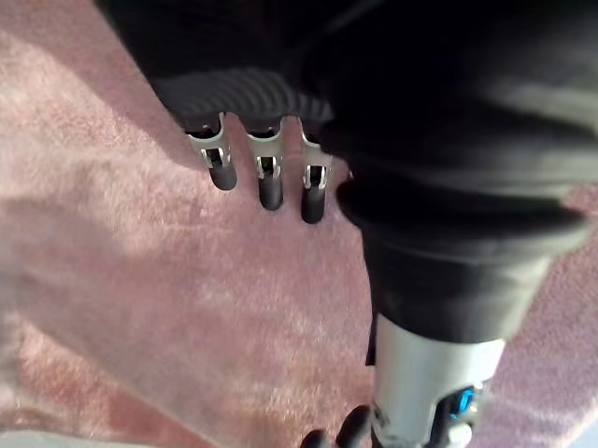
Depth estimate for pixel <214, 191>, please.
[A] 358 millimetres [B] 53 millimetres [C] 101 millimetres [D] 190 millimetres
D
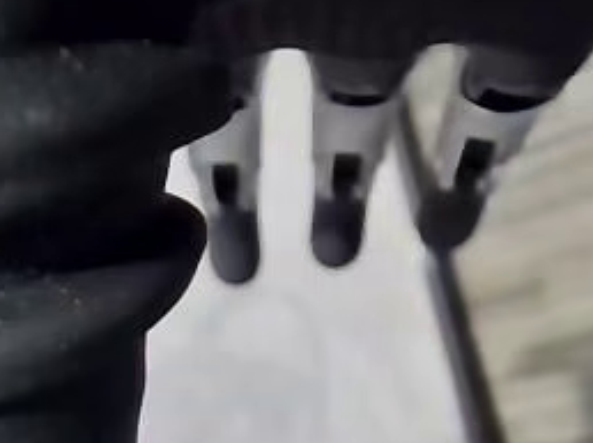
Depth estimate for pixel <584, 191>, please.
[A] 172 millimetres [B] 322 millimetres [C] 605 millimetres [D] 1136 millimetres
C
